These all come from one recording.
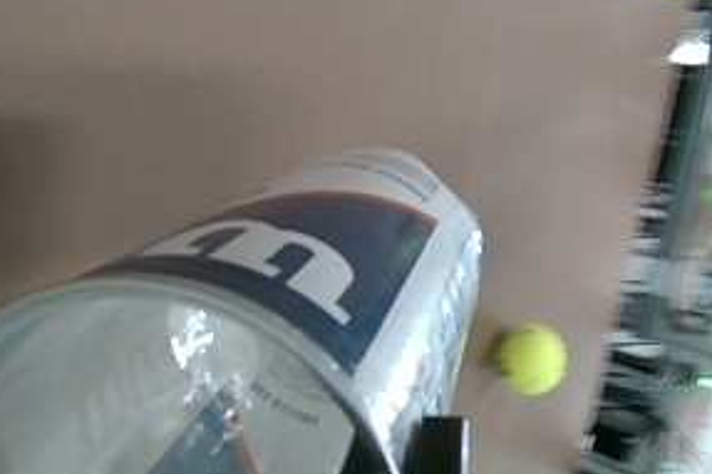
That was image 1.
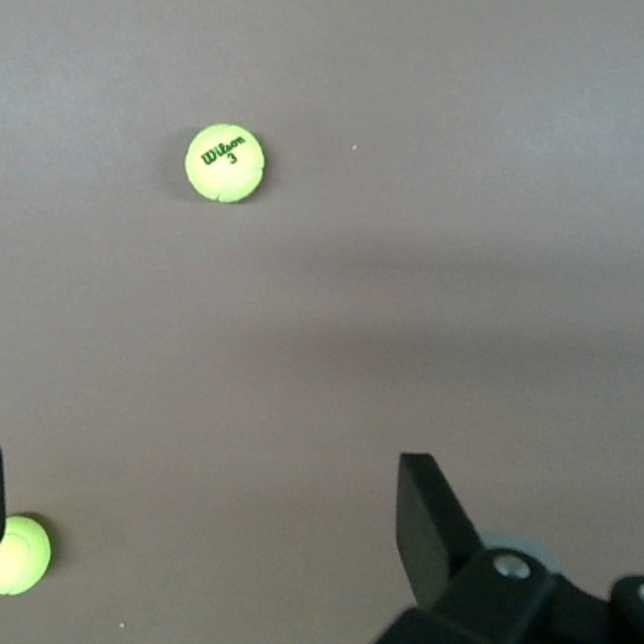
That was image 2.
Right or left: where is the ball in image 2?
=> Left
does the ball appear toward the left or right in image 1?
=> Right
